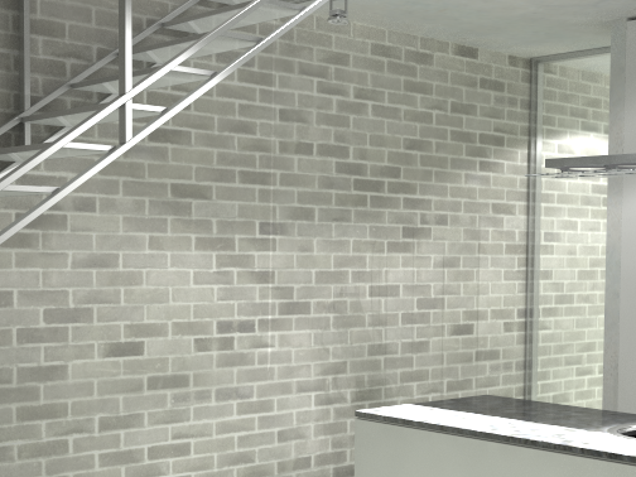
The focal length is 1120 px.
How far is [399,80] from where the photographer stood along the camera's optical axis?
6711 mm

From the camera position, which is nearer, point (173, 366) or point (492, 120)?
point (173, 366)

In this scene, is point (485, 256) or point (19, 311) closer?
point (19, 311)

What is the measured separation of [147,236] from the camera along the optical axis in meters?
5.59

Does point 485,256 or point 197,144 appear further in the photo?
point 485,256

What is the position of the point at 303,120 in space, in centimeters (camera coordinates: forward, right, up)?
(624, -8, 64)

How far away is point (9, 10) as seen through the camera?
5.16m

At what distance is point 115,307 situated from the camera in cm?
548

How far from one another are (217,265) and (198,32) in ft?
3.84

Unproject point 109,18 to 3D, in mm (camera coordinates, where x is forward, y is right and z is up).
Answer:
(5474, -979, 1033)

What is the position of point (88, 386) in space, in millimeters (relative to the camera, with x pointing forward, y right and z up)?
(5381, -1086, -708)

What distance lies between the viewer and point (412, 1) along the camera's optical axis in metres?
5.94

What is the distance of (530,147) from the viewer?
749 centimetres

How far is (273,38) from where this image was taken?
16.2 feet

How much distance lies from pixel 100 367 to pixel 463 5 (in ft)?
8.71

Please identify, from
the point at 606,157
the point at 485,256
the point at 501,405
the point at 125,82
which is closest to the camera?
the point at 125,82

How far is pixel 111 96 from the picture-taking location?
213 inches

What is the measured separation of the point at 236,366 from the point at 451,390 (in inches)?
66.4

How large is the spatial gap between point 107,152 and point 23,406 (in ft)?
4.53

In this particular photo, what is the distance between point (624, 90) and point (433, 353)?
1966 mm

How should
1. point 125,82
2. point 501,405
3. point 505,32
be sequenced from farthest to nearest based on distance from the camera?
point 505,32, point 501,405, point 125,82

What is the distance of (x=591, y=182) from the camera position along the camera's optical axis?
710cm

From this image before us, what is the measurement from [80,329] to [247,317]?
0.98m
